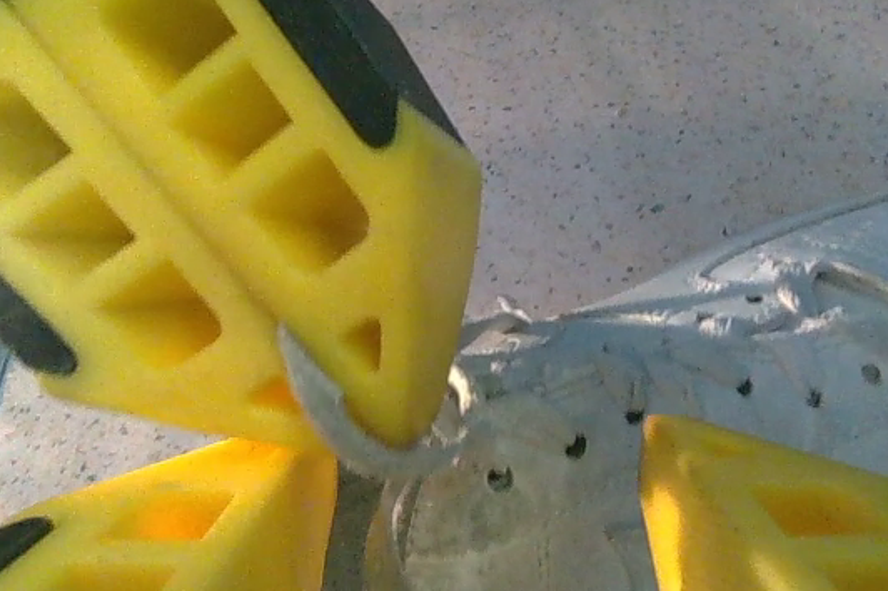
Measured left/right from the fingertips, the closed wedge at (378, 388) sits 1.2 centimeters to the left.
